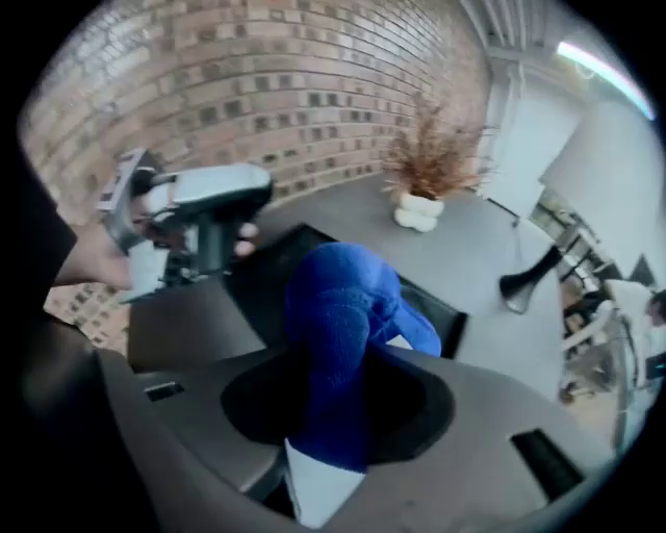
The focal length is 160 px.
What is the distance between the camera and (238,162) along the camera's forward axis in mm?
380

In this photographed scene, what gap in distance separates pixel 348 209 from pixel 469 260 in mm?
323

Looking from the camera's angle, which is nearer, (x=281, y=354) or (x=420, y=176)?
(x=281, y=354)

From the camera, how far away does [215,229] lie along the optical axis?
136mm

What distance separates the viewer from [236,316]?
0.22m

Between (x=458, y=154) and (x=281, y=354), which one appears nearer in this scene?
(x=281, y=354)

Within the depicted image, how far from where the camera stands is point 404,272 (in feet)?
0.88

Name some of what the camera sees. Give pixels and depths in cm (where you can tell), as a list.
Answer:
- bright blue fluffy cloth (338,313): 9.4 cm
- flat black rectangular tray (260,276)

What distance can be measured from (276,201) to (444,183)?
1.705ft

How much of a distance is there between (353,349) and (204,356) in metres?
0.24

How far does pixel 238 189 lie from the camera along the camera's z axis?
0.10 meters

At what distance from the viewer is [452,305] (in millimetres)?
218

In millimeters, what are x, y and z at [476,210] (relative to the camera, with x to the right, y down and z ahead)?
(501, -186, 425)

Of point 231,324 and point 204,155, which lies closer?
point 231,324

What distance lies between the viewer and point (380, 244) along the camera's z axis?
31.9cm

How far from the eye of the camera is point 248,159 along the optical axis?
1.288 ft

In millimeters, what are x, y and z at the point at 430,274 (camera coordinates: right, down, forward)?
(178, 20, 262)

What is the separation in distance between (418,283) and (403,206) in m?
0.17
